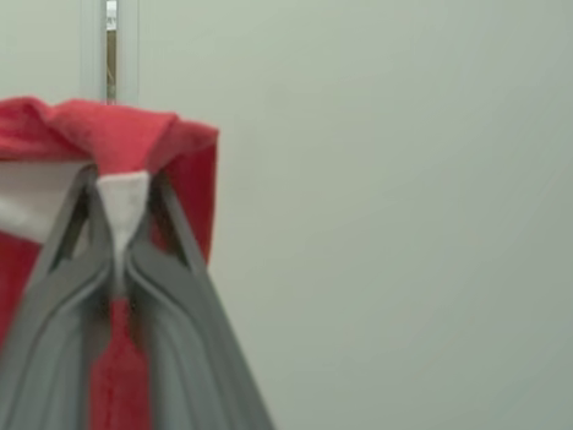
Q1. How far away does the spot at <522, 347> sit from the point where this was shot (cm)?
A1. 84.1 cm

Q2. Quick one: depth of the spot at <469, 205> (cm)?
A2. 84.0 cm

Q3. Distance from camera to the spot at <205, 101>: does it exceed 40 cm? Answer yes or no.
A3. Yes

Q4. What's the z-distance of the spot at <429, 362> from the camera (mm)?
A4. 832 mm

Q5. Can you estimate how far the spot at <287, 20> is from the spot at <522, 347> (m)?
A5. 0.485 m

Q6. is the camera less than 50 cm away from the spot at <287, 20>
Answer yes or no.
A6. No

